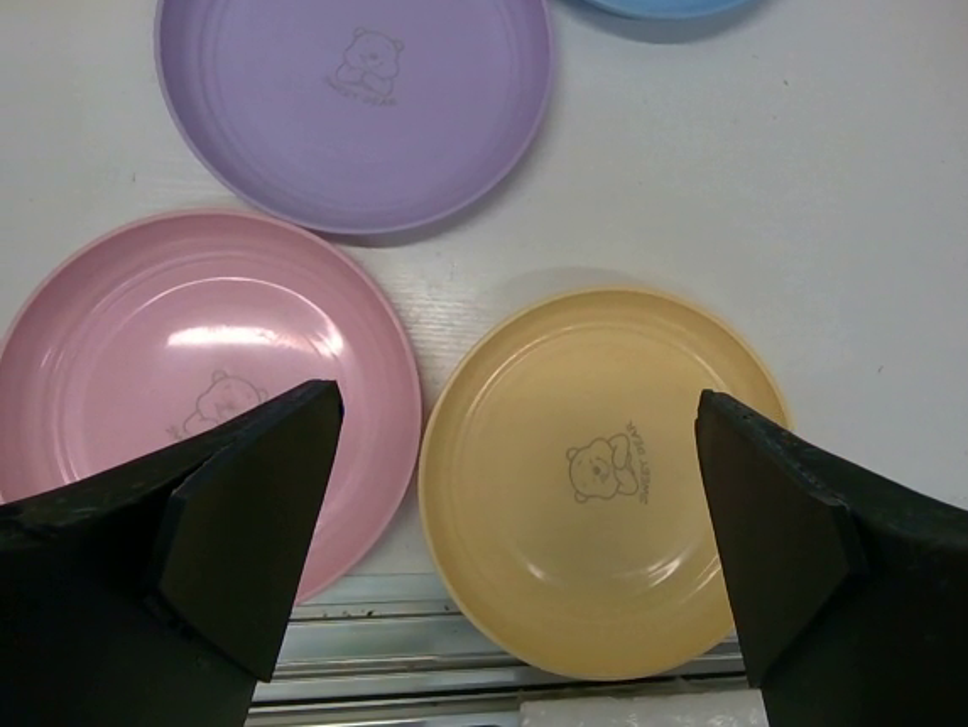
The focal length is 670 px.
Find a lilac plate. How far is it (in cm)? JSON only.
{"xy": [355, 68], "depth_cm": 35.7}
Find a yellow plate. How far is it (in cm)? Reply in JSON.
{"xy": [600, 474], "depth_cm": 35.9}
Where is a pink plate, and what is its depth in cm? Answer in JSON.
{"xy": [186, 372], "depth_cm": 33.2}
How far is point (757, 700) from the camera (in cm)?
10.7
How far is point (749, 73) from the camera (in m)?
0.39
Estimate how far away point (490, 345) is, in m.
0.34
